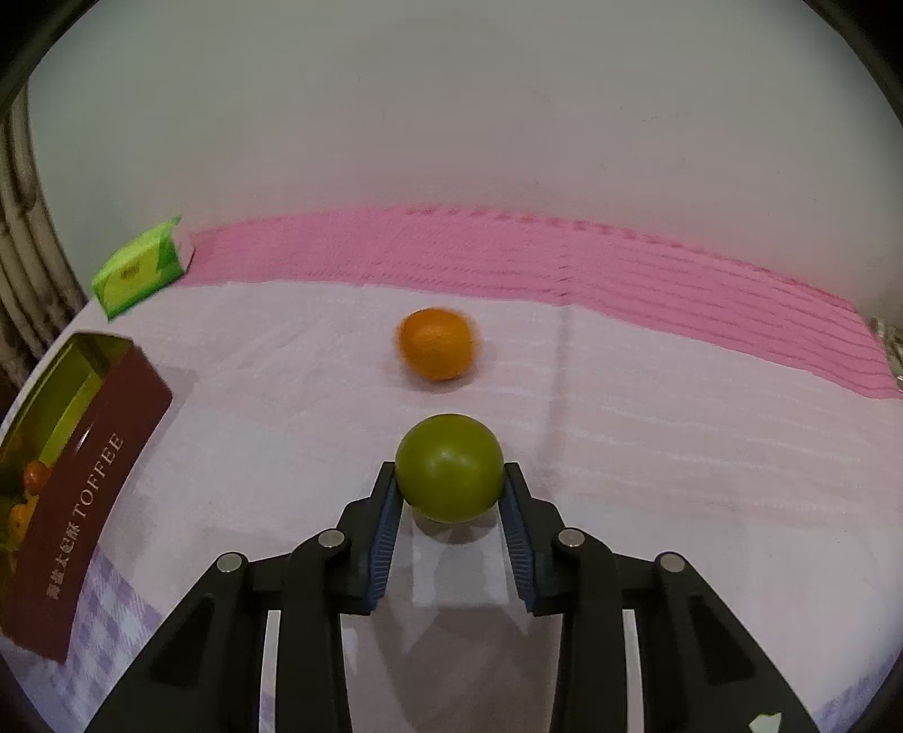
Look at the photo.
How broad is the green tomato in millimetres?
~33 mm.
If you stretched a string from the cloth at (571,398) straight to the green tomato at (450,464), how long would it be in millimetres?
~91 mm.
